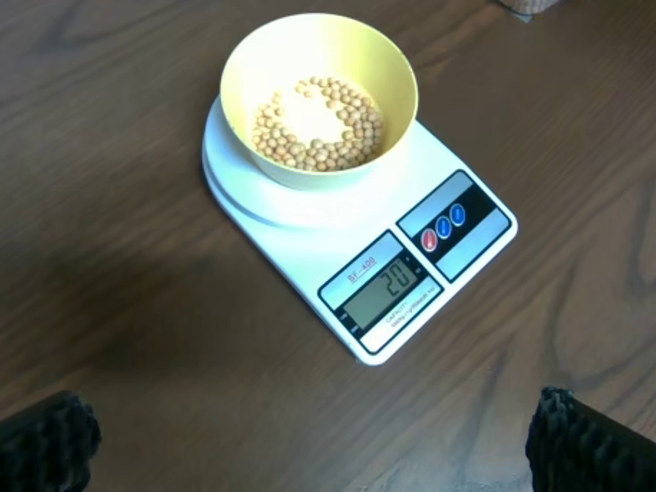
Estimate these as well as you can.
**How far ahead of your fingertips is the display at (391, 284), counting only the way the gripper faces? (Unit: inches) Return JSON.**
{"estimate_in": 7.7}

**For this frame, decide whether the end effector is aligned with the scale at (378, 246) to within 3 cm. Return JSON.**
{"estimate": false}

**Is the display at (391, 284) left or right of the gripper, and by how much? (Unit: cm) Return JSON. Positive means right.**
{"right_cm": 4.9}

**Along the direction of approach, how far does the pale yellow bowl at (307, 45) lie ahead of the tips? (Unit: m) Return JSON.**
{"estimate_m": 0.273}

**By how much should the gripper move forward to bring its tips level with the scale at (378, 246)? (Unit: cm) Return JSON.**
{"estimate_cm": 21.2}

